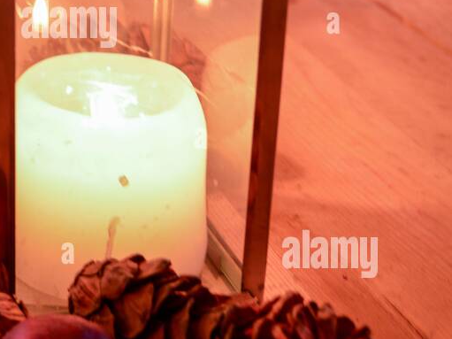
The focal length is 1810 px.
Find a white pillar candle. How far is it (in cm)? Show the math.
Position in the image: (104, 169)
Edges: (65, 302), (131, 56)
Apparent size = √((131 - 65)² + (302 - 56)²) = 255 px
Real size ≈ 9.4 cm
Distance from the camera = focal length · real size / apparent size = 1810 · 9.4 / 255 = 66.7 cm
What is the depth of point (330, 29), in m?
0.997
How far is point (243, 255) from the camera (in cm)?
69.6
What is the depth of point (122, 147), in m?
0.658
